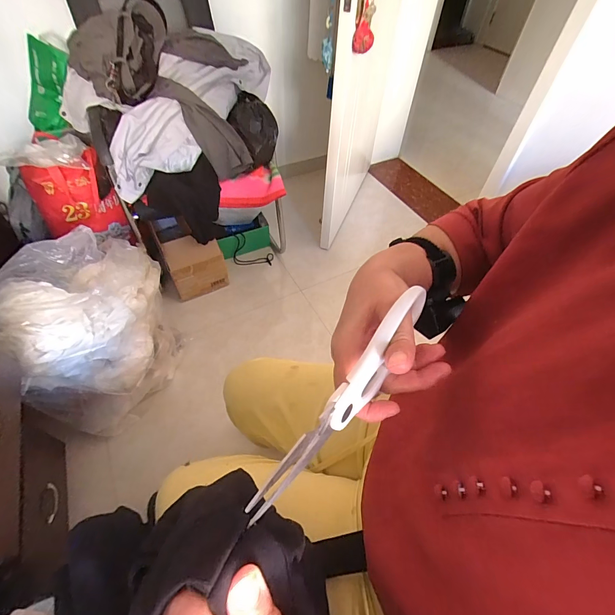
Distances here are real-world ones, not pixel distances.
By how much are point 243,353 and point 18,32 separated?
117.1 centimetres

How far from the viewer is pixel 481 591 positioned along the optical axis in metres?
0.199

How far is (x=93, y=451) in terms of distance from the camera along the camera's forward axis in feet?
3.205

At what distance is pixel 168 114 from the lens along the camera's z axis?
35.89 inches

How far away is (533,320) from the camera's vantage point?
0.245 m

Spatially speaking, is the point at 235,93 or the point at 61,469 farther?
the point at 235,93

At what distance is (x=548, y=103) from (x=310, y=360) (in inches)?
45.84

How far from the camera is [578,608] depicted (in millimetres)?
156

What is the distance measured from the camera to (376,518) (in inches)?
12.87

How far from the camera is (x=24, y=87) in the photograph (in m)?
1.019

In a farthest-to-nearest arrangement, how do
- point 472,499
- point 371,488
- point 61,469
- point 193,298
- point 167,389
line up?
point 193,298 > point 167,389 > point 61,469 > point 371,488 > point 472,499

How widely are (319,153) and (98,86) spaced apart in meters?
1.150

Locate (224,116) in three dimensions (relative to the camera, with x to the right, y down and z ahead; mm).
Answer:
(-248, -578, 979)

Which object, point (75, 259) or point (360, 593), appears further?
point (75, 259)

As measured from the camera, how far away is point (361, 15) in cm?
72.1

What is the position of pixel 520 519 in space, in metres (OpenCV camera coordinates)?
(0.122, 0.121, 0.195)

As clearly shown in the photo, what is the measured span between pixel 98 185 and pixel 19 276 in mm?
407

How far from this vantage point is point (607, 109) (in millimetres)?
1062

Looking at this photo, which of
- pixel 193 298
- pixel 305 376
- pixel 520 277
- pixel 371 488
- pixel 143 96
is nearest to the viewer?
pixel 520 277

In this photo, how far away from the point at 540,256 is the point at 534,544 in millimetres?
189

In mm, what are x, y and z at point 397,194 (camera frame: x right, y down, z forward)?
(512, -649, 1859)

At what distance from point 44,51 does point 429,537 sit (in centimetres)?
142.2

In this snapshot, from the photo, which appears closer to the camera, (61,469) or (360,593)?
(360,593)
